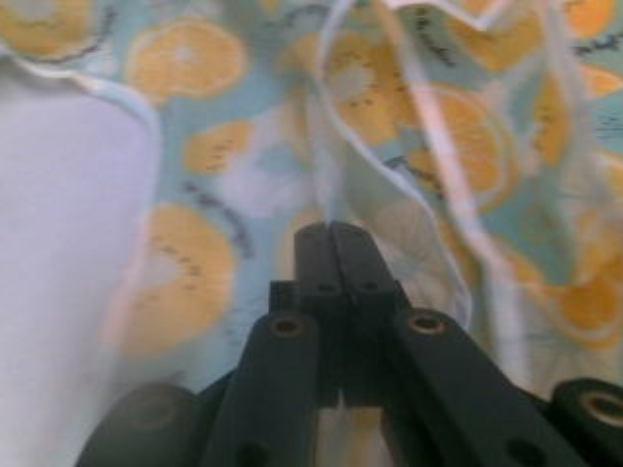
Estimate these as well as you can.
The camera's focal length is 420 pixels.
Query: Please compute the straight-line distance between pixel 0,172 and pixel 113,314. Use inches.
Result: 3.1 in
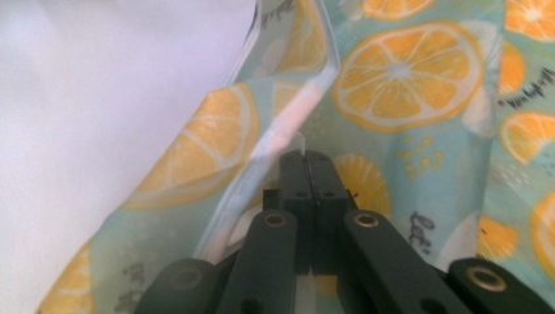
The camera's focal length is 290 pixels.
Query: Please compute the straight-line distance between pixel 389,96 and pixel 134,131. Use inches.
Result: 5.1 in
